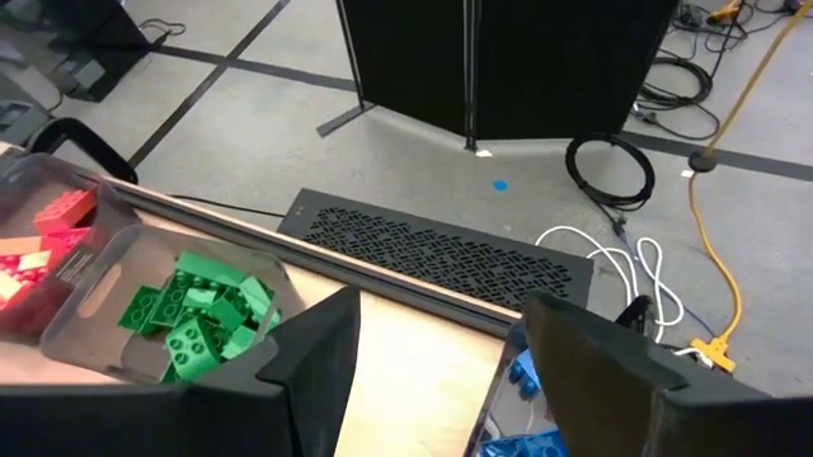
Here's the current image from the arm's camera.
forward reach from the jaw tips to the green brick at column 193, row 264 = 28.6 centimeters
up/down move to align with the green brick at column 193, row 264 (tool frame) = Down: 12.6 centimeters
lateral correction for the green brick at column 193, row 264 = Left
